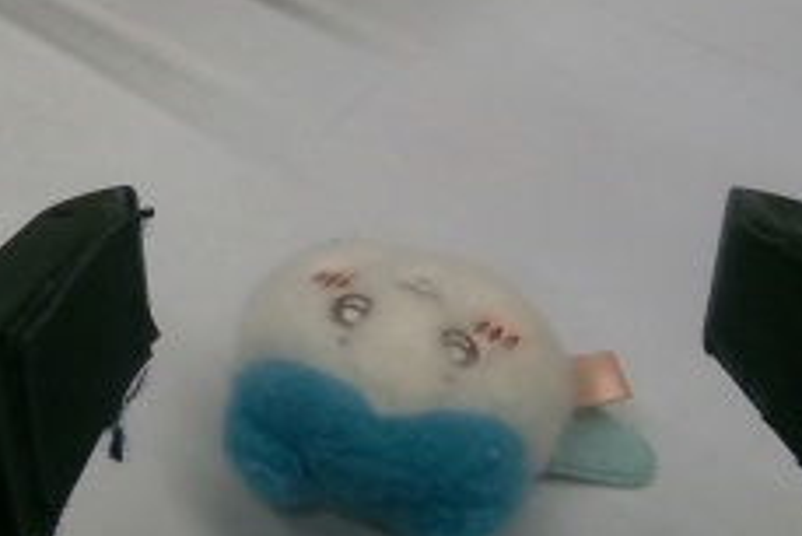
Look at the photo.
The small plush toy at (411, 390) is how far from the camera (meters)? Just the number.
0.135

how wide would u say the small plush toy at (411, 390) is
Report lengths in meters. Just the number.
0.052

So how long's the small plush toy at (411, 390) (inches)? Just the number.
3.5

